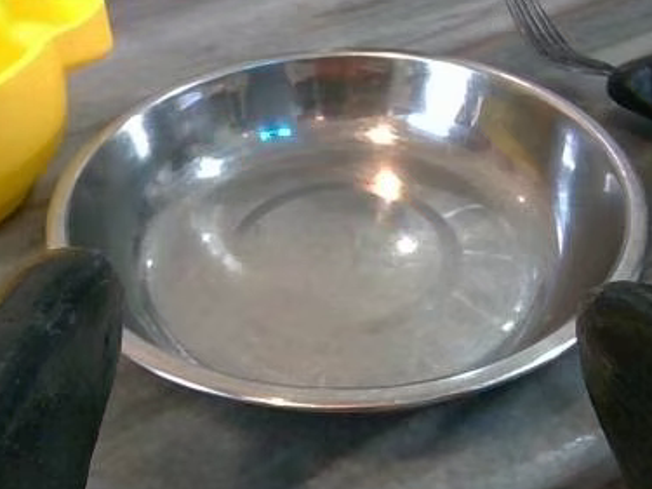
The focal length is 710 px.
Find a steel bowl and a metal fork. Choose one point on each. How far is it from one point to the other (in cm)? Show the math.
Steel bowl: pixel (357, 228), depth ≈ 22.4 cm
Metal fork: pixel (534, 23), depth ≈ 34.0 cm
Difference across the image ≈ 14.1 cm
Depth difference = 34.0 − 22.4 = 11.6 cm
Straight-line distance = √(difference across the image² + depth difference²) = √(14.1² + 11.6²) = 18.3 cm
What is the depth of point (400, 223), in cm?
22.4
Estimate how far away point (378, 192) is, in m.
0.235
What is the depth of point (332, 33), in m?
0.345
